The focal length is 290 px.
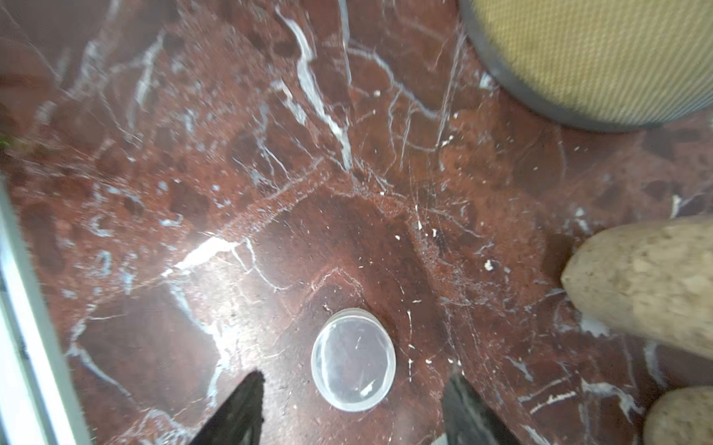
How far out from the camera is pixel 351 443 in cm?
19.1

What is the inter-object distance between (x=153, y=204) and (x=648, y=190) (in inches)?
13.72

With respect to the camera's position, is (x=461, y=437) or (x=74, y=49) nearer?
(x=461, y=437)

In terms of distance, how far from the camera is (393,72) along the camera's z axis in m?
0.209

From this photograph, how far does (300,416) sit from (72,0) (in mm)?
329

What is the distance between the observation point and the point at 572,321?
0.649 feet

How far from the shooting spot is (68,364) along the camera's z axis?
19.2 cm

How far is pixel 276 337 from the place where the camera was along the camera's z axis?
0.195 m

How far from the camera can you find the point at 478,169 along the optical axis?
20.5cm

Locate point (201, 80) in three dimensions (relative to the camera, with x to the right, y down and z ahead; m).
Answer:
(-0.113, -0.097, 0.208)

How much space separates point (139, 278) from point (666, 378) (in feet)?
1.191

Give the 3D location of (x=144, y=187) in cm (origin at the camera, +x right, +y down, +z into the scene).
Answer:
(-15.1, -2.3, 20.1)

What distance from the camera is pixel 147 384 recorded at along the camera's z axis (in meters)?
0.192

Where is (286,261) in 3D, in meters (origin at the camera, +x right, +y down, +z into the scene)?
(-0.049, 0.025, 0.199)

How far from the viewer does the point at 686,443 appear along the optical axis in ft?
0.540

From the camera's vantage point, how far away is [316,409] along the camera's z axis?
0.630ft

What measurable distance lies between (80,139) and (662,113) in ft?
1.270

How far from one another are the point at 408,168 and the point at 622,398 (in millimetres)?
201

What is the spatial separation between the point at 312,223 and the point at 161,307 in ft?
0.382

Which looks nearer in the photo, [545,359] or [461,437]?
[461,437]

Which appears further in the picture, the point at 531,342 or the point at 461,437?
the point at 531,342
